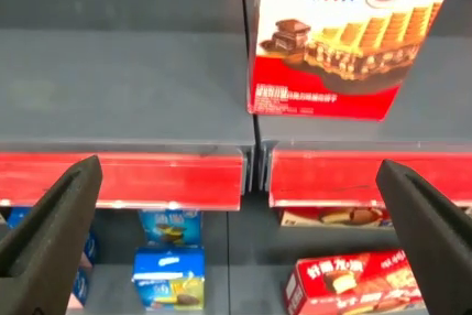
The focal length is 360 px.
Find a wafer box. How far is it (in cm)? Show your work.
Pixel: (339, 33)
Opposite edges: (251, 51), (418, 51)
Span in pixels = 418 − 251 = 167 px
Physical span ≈ 10.1 cm
Distance = focal length × physical span / span in pixels = 360 × 10.1 / 167 = 21.8 cm
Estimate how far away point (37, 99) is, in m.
0.279
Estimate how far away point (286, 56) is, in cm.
22.5
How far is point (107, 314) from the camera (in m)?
0.599
